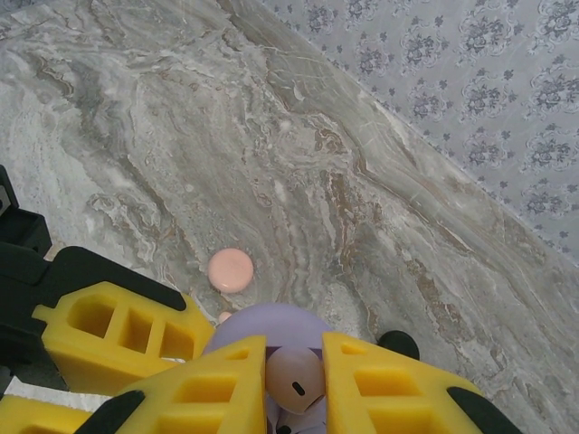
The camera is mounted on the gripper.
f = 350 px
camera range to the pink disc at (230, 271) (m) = 0.382
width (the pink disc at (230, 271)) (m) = 0.048
